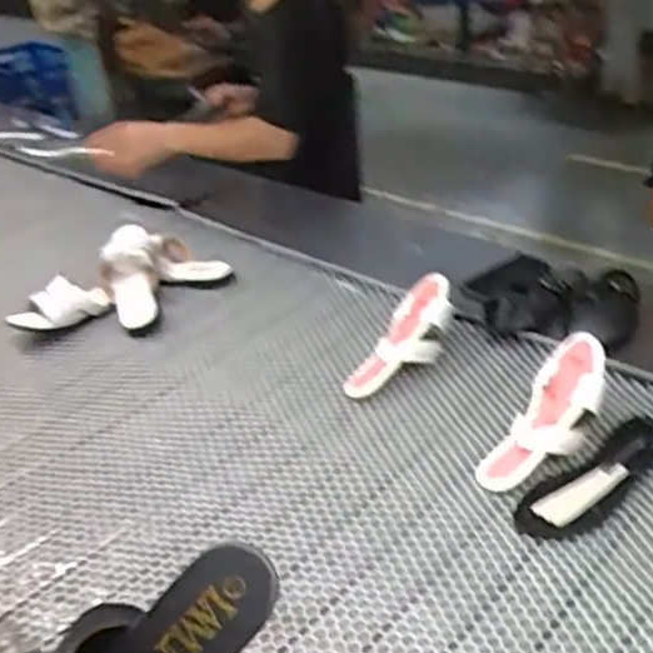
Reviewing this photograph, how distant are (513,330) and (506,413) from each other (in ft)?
0.687

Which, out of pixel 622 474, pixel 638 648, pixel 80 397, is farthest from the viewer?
pixel 80 397

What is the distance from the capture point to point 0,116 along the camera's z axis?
7.782 ft

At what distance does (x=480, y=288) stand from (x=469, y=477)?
0.449m

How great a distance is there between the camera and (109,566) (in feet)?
3.028

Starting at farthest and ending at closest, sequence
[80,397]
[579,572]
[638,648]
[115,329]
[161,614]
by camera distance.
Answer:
[115,329], [80,397], [579,572], [638,648], [161,614]

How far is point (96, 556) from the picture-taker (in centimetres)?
93.3

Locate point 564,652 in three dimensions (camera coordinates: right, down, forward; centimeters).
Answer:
(23.7, 32.4, 78.0)

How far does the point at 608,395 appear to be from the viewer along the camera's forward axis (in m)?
1.063

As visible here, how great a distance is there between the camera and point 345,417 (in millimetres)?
1118

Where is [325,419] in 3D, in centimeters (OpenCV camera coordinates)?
(-0.1, 13.0, 111.6)

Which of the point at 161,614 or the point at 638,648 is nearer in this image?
the point at 161,614

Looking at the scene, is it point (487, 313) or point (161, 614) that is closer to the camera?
point (161, 614)

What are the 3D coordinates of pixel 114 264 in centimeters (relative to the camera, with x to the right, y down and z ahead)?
(-37.4, -10.9, 143.3)

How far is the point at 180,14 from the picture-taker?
2.431m

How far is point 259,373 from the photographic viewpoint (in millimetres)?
1228

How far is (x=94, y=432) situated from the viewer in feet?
3.709

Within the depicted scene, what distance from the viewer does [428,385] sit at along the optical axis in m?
1.148

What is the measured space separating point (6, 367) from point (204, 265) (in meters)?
0.390

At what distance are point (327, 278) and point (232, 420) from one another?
412 millimetres

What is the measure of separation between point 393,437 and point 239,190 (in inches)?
34.12

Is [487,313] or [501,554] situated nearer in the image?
[501,554]

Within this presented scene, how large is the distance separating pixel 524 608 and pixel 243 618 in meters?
0.456
